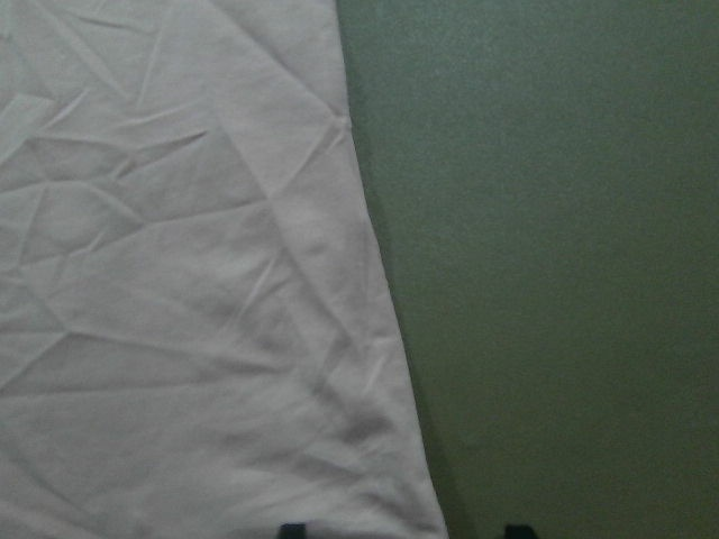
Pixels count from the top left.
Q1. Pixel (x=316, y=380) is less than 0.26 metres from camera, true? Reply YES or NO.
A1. YES

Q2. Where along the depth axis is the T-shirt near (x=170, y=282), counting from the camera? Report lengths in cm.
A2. approx. 16.6 centimetres

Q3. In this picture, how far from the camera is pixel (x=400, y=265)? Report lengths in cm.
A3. approx. 16.3 centimetres

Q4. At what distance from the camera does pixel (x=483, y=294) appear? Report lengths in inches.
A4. approx. 6.3 inches

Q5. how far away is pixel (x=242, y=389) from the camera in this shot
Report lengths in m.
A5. approx. 0.160 metres

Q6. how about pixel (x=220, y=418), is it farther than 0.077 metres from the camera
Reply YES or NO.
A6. YES

